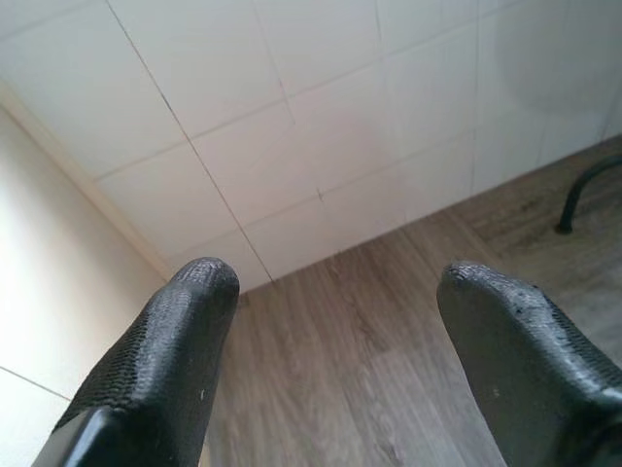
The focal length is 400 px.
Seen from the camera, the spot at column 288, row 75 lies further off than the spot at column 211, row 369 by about 25.1 inches.
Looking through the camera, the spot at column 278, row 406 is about 33.1 inches away.
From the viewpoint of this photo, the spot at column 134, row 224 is 33.6 inches away.
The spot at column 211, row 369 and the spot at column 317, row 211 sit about 35.4 inches from each other.
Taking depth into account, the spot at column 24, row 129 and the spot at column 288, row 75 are 17.5 inches apart.
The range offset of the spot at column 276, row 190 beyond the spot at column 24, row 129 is 10.3 inches.
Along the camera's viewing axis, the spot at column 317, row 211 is 38.4 inches out.
